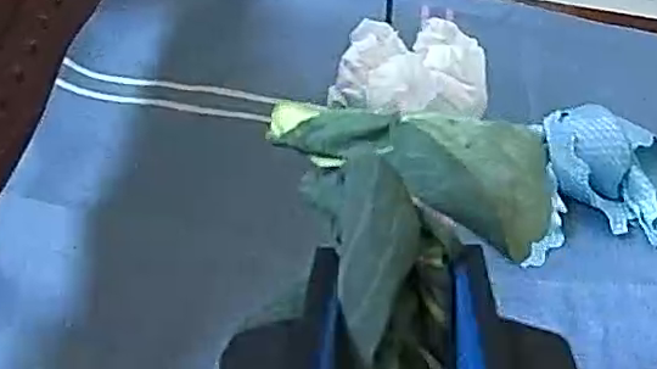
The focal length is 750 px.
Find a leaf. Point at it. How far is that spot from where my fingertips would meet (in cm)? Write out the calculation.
Where the fingertips would meet: at (396, 280), depth: about 13.1 cm
Leaf: at (376, 227), depth: about 11.0 cm
Ahead = object depth - fingertip depth = 11.0 - 13.1 = -2.1 cm
Right of the fingertips: about -0.3 cm
Down from the fingertips: about -1.4 cm
Straight-line distance = sqrt(ahead^2 + right^2 + down^2) = sqrt((-2.1)^2 + (-0.3)^2 + (-1.4)^2) = 2.5 cm
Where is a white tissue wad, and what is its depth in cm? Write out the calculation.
Location: (443, 73)
Edges: (339, 61), (485, 68)
Apparent size = sqrt((485 - 339)^2 + (68 - 61)^2) = 146 px
Actual size: about 6.6 cm
Depth = focal length * actual size / apparent size = 750 * 6.6 / 146 = 33.9 cm
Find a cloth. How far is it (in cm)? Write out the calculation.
Location: (606, 161)
Edges: (596, 208), (639, 126)
Apparent size = sqrt((639 - 596)^2 + (208 - 126)^2) = 93 px
Actual size: about 4.3 cm
Depth = focal length * actual size / apparent size = 750 * 4.3 / 93 = 34.7 cm
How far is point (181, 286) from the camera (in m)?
0.26
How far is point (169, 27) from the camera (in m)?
0.38
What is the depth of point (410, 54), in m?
0.33
